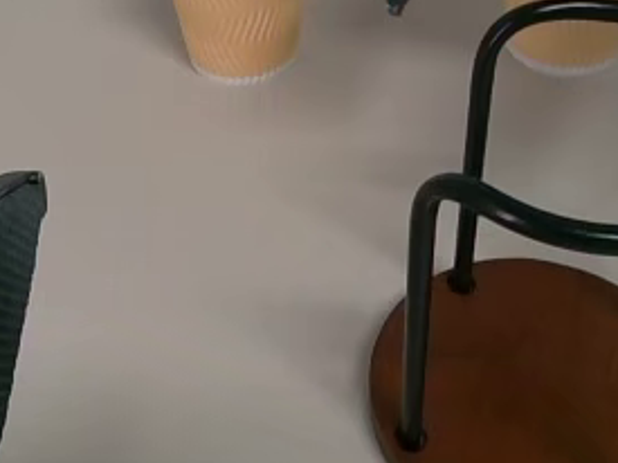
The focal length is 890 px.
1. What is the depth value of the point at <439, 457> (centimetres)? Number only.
28.0
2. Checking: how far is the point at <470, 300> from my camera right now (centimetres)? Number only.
31.8
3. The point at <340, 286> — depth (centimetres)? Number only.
33.0
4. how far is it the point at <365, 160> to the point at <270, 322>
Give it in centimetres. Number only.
9.2
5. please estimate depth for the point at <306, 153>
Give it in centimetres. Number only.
38.2
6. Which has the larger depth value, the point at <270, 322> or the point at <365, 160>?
point at <365, 160>
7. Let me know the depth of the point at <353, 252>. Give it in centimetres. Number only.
34.1
